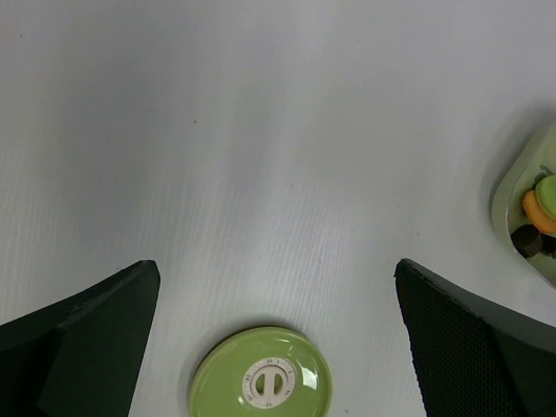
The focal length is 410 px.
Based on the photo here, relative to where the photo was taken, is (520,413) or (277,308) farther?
(277,308)

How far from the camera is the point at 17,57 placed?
254mm

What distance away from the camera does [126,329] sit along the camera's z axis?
11.8cm

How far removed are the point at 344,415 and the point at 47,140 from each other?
1.049 feet

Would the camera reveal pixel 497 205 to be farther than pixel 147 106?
Yes

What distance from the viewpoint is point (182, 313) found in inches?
11.83

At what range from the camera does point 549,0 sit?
14.65 inches

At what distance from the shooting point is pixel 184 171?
29.1cm

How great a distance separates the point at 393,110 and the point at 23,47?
268 millimetres

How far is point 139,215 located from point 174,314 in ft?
0.256

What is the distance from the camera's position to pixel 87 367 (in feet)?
0.307

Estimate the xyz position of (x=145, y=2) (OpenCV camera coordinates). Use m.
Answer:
(-0.089, -0.138, 0.273)

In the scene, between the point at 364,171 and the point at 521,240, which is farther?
the point at 521,240

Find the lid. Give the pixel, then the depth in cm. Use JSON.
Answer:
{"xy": [260, 393], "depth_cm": 31.6}

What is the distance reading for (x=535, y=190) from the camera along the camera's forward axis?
37.6 cm

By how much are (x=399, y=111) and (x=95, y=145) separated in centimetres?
23.3

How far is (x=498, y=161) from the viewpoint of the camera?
37.4cm

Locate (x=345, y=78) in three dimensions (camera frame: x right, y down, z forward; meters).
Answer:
(0.052, -0.101, 0.321)
